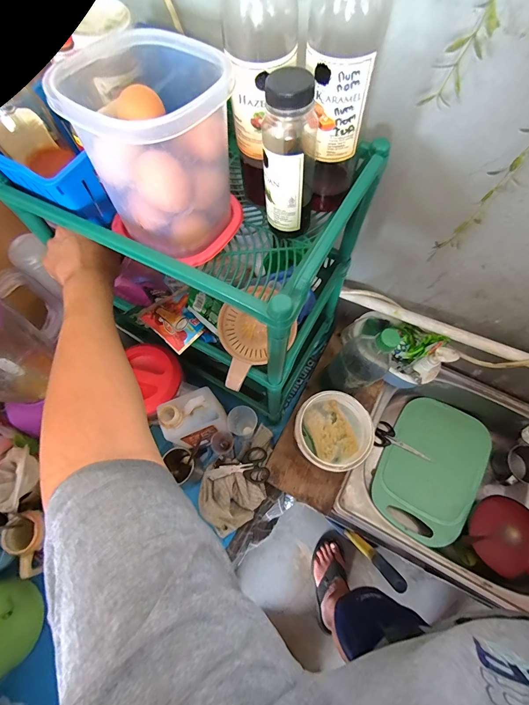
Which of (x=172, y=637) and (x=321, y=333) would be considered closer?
(x=172, y=637)

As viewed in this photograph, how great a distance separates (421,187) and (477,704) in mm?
518

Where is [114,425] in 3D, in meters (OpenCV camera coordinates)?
(-0.132, 0.064, 0.292)

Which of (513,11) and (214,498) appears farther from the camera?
(214,498)

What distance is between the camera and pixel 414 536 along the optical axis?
74.3cm

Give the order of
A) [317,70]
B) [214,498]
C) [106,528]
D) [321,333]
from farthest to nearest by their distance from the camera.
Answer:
[321,333] > [214,498] > [317,70] > [106,528]

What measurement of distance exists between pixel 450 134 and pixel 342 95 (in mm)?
177

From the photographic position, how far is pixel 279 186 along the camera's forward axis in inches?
13.07

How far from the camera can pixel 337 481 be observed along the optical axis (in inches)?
26.46

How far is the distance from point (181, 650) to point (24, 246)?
0.55 meters

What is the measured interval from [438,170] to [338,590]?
132.5 cm

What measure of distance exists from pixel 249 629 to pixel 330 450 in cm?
44.1

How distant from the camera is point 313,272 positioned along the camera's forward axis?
0.30 metres

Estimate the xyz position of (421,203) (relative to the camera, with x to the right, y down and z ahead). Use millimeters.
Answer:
(227, -216, 480)

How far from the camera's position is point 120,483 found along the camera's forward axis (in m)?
0.24

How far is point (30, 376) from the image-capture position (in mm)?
545

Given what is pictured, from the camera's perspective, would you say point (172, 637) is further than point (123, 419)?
No

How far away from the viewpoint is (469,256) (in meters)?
0.51

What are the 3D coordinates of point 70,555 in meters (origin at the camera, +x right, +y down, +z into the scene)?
(-0.120, 0.125, 0.205)

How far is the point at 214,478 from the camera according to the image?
649 mm

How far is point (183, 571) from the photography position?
18.1cm

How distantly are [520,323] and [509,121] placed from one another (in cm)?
34.7

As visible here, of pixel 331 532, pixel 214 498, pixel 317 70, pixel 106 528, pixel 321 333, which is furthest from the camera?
pixel 331 532
